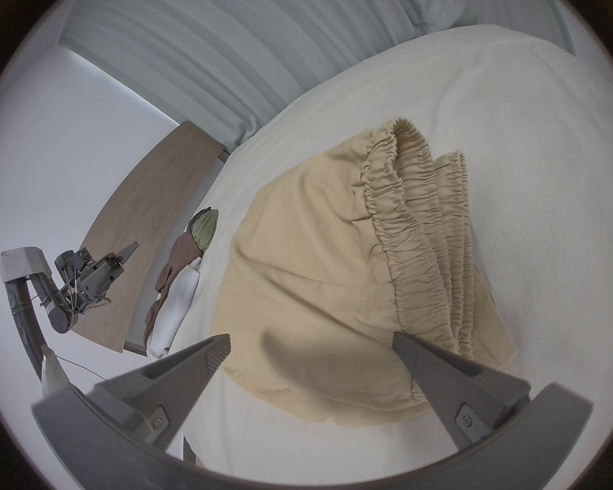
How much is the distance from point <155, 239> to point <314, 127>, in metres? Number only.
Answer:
0.961
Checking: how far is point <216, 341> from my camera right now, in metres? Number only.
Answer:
0.077
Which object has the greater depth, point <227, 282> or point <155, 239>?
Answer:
point <155, 239>
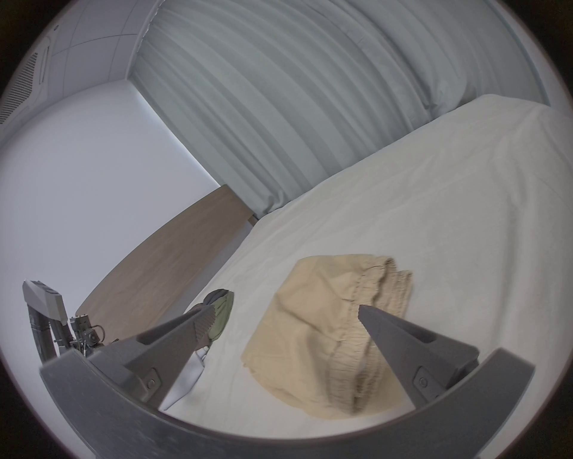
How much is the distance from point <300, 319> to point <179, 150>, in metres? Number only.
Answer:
1.666
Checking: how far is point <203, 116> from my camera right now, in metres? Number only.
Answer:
1.002
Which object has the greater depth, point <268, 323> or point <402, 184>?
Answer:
point <402, 184>
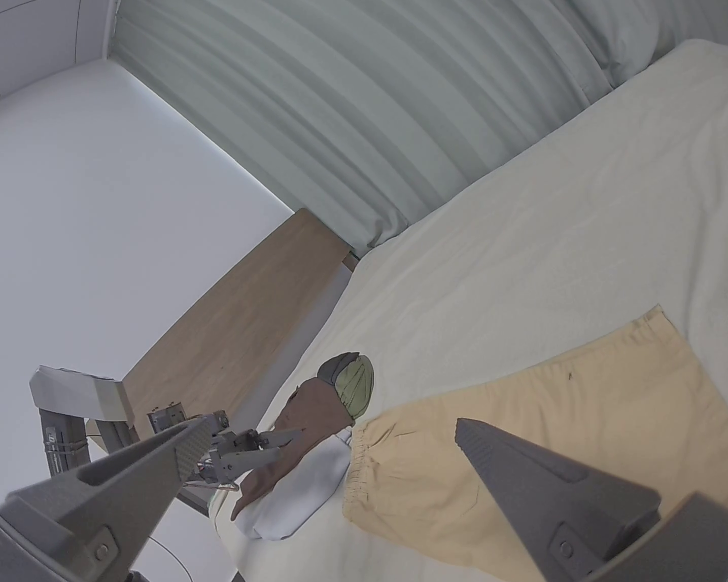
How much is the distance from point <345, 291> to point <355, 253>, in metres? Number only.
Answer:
0.356
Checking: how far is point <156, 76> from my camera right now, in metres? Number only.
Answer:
1.059
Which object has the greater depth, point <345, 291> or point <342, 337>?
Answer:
point <345, 291>
